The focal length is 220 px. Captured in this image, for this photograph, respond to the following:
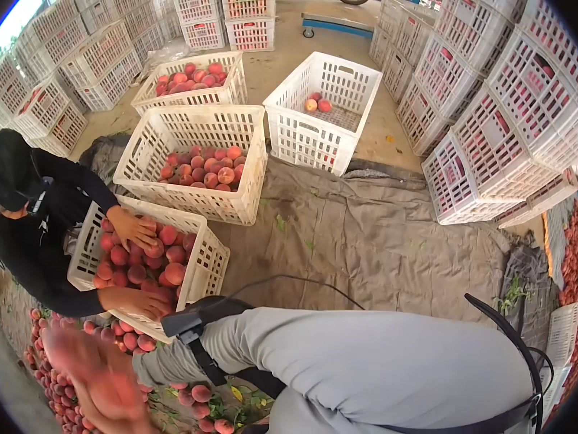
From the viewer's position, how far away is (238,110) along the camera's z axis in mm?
692

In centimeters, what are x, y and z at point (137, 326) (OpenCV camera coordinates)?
(-38.9, 28.4, 42.1)

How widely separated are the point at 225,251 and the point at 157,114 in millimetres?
620

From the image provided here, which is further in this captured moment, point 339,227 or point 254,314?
point 339,227

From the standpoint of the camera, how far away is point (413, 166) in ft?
3.291

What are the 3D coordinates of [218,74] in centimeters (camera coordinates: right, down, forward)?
(-34.8, -71.0, 89.8)

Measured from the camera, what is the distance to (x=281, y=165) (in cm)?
91.8

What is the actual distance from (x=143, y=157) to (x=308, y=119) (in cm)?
65.7

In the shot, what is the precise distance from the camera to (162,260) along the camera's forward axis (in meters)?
0.668

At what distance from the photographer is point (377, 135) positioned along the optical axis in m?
1.054

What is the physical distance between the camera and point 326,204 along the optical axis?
88.6cm

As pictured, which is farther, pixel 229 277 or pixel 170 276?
pixel 229 277

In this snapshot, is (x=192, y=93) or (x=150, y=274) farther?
(x=192, y=93)

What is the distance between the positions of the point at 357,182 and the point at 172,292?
0.834 meters

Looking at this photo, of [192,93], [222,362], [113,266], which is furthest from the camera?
[192,93]

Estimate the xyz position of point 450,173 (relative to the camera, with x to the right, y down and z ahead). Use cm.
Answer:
(70.9, -18.8, 76.5)

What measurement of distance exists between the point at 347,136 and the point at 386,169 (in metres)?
0.383

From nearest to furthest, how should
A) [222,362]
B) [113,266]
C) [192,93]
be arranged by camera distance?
[222,362] → [113,266] → [192,93]

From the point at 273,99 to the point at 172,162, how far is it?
534 mm

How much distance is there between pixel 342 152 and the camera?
0.751 m

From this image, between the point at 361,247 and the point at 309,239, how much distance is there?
212mm

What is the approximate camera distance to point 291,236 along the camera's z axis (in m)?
0.848

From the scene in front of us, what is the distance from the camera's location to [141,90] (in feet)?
2.537
